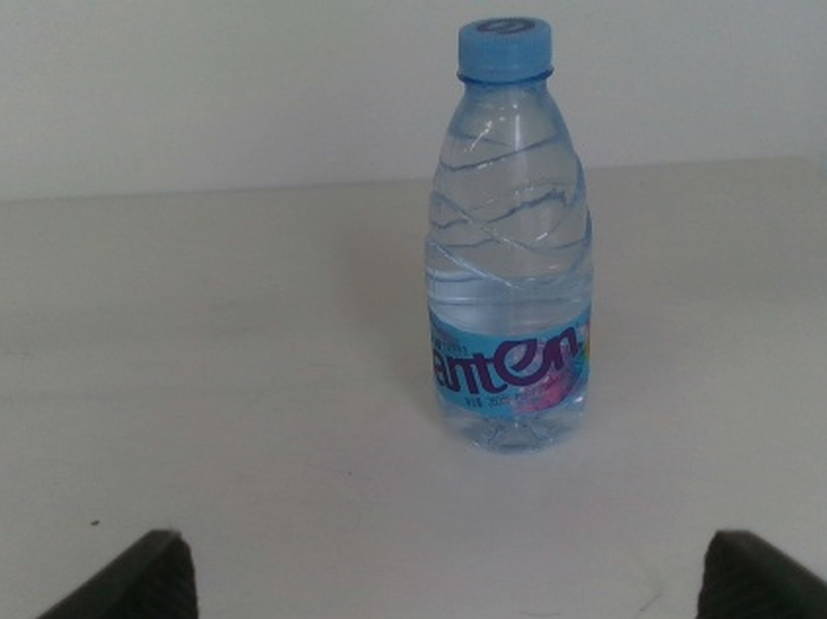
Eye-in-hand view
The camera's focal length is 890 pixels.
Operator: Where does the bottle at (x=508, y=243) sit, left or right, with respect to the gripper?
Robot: right
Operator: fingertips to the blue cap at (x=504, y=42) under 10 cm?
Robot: no
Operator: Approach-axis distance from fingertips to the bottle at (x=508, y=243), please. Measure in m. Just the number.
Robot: 0.207
